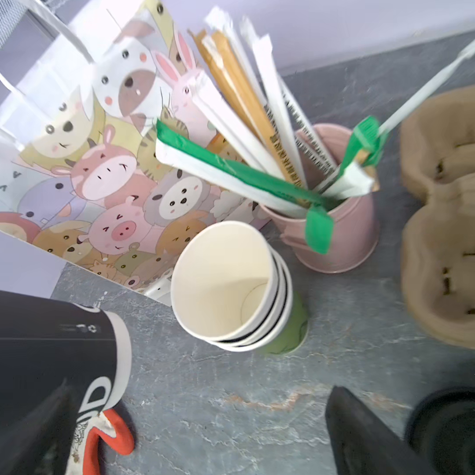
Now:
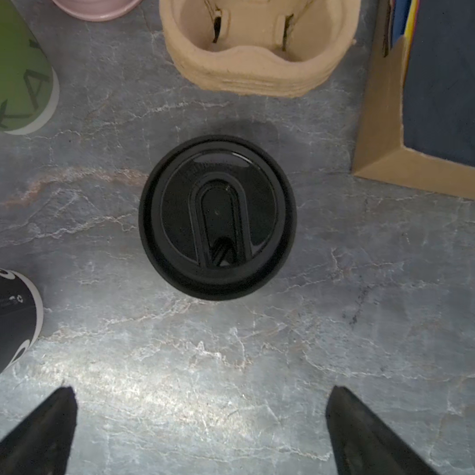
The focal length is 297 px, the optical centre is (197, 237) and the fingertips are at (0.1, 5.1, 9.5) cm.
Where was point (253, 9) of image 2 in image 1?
out of view
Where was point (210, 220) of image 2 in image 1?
out of view
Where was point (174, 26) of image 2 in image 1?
[419, 304]
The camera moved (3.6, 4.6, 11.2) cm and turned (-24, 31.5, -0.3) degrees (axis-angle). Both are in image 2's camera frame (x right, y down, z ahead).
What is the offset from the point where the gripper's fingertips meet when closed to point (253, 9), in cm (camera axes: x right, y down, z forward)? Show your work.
Match in image 1: out of view, so can't triangulate
Estimated depth ≈ 19.7 cm
Right of the camera ≈ 3.7 cm
Down from the camera ≈ -14.1 cm
Offset = (right, down, depth) - fingertips = (3.7, -14.1, 19.7) - (0.1, 5.1, 9.5) = (3.6, -19.2, 10.2) cm
Is that point where the fingertips would close? no
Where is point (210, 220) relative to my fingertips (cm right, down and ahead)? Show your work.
Match in image 1: out of view, so can't triangulate
Estimated depth ≈ 15.9 cm
Right of the camera = (x - centre x) * depth / focal length = (210 - 197) * 15.9 / 297 = 0.7 cm
Down from the camera = (y - centre y) * depth / focal length = (220 - 237) * 15.9 / 297 = -0.9 cm
Offset = (right, down, depth) - fingertips = (0.7, -0.9, 15.9) - (0.1, 5.1, 9.5) = (0.6, -6.0, 6.4) cm
Is that point where the fingertips would close? no
